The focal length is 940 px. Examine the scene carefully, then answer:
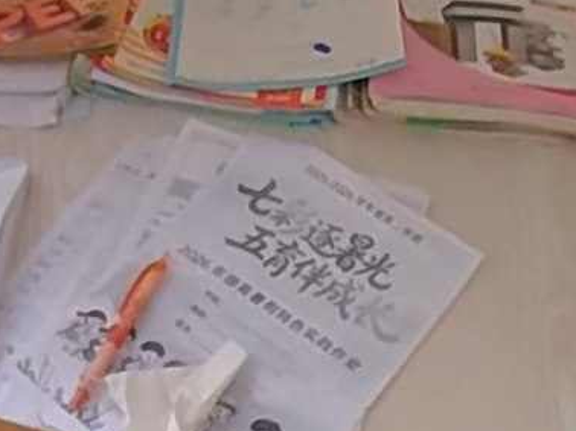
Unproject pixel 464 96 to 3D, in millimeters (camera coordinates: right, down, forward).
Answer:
(150, -101, 804)

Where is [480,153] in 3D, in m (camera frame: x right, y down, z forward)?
(0.160, -0.052, 0.788)

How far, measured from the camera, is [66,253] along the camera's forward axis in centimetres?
71.0

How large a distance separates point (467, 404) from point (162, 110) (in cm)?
34.9

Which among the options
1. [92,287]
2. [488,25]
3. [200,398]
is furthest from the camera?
[488,25]

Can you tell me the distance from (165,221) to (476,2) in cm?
36.4

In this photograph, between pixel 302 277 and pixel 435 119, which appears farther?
pixel 435 119

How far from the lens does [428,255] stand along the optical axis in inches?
28.56

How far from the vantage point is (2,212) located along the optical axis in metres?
0.713

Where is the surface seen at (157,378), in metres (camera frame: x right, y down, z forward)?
(-0.087, 0.109, 0.631)

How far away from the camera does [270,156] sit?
772mm

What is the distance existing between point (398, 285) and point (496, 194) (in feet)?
0.406

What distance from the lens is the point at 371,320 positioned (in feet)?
2.259

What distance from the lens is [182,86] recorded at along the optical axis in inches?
31.85

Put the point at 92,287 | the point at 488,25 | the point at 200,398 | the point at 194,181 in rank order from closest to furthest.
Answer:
the point at 200,398, the point at 92,287, the point at 194,181, the point at 488,25

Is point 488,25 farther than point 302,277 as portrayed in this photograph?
Yes

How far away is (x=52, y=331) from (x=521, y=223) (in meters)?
0.368

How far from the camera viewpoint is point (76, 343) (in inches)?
25.83

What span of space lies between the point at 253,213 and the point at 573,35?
0.347m

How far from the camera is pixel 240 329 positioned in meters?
0.677

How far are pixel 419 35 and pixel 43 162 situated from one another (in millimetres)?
343

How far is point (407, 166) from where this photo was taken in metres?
0.774
